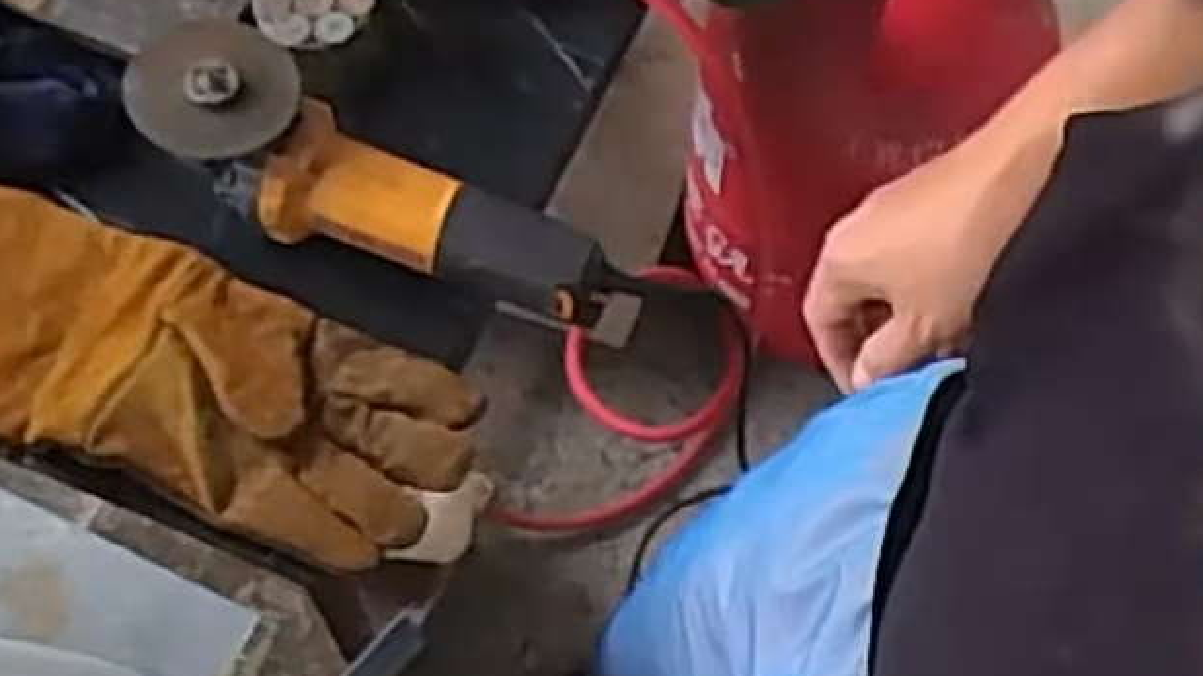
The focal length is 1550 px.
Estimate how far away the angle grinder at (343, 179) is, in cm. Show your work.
Edge pixels: (145, 43), (621, 338)
True size ~ 33.0 cm
Apparent size = sqrt((621 - 145)**2 + (338 - 43)**2) = 560 px
Depth = focal length * true size / apparent size = 1550 * 33.0 / 560 = 91.3 cm
